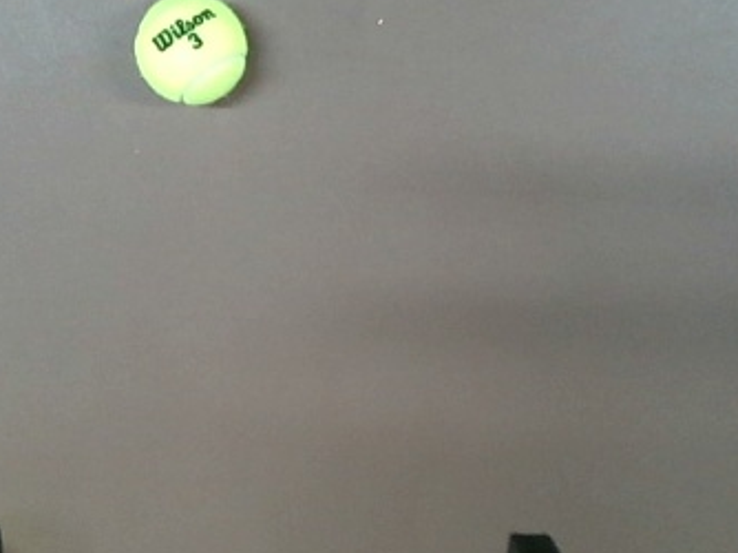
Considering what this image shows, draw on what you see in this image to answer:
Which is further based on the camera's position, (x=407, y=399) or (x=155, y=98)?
(x=407, y=399)

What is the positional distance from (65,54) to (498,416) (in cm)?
39.3

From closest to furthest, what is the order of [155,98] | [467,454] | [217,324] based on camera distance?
[155,98] < [217,324] < [467,454]

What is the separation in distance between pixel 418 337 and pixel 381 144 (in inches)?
5.46

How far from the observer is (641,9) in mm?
573

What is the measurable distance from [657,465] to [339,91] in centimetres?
36.1

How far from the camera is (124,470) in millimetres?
619

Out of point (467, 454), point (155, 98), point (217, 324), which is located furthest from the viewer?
point (467, 454)

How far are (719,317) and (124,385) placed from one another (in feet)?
1.402

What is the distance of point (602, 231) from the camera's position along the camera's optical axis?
0.606 m

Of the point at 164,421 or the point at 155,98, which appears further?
the point at 164,421

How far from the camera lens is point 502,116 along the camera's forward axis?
22.92 inches

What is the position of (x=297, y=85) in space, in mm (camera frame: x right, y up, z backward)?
(-48, 127, -566)

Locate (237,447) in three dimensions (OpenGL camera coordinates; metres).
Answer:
(-0.097, -0.125, -0.623)

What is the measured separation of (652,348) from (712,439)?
8.7cm

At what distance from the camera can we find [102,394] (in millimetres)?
605

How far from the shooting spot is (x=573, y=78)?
1.903 ft

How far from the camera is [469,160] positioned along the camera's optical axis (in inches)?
23.12

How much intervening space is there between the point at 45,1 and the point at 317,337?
0.952 ft

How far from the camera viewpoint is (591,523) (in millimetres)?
659

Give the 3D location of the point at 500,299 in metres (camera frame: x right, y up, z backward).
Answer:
(0.091, -0.016, -0.612)

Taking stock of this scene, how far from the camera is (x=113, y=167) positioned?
56.8 cm

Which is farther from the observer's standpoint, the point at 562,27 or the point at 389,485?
the point at 389,485
